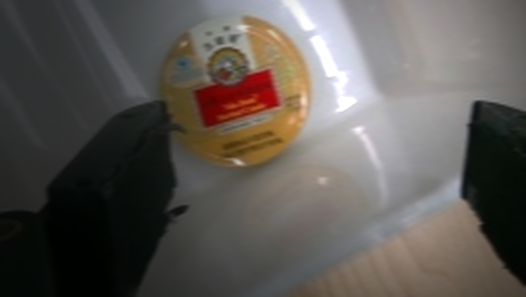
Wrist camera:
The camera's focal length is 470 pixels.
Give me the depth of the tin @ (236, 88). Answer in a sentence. It's about 214 mm away.
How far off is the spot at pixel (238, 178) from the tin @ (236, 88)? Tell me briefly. ~51 mm
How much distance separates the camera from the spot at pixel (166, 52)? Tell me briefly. Looks like 232 mm.
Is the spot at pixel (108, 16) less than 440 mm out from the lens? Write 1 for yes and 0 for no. 1
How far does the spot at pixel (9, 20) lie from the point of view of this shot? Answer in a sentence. I'd say 224 mm.
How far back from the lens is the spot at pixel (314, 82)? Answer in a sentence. I'd say 240 mm.
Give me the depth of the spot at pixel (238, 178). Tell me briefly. Estimated at 242 mm.
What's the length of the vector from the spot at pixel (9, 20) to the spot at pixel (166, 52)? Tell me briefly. Best guess: 75 mm.
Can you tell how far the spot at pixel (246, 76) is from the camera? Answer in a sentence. The spot at pixel (246, 76) sits about 214 mm away.
